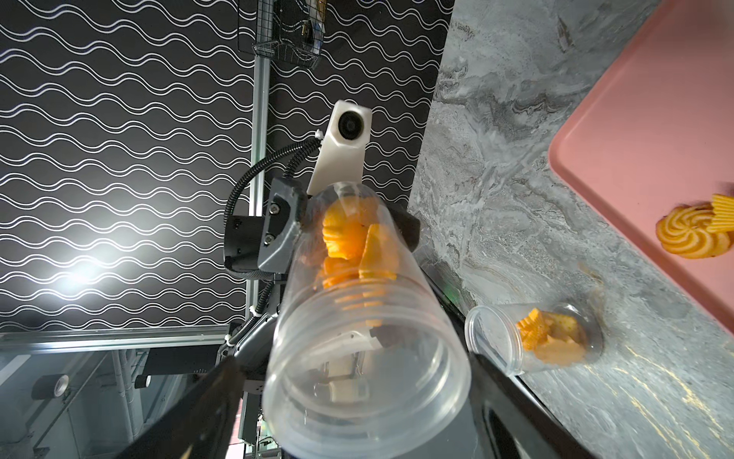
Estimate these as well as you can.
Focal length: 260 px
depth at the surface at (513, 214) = 0.381 metres
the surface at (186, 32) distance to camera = 0.496 metres
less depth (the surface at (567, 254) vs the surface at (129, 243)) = The surface at (567, 254)
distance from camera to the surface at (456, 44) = 0.538 metres
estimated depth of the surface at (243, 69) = 0.538 metres
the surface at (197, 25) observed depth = 0.497 metres
